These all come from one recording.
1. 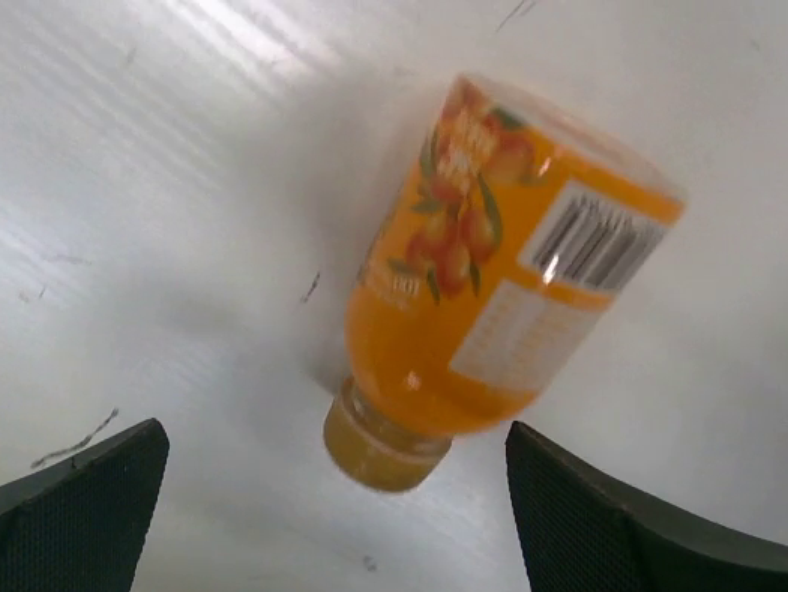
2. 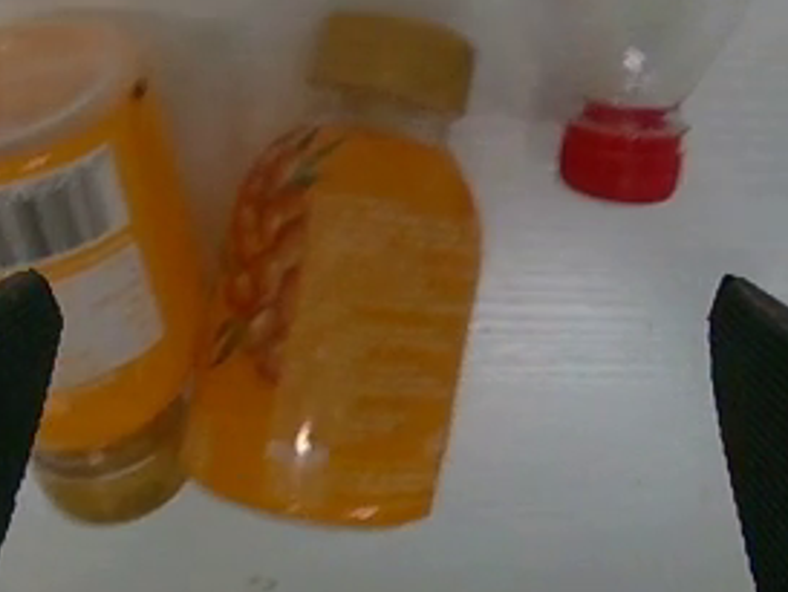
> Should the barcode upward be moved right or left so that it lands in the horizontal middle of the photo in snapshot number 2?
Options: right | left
right
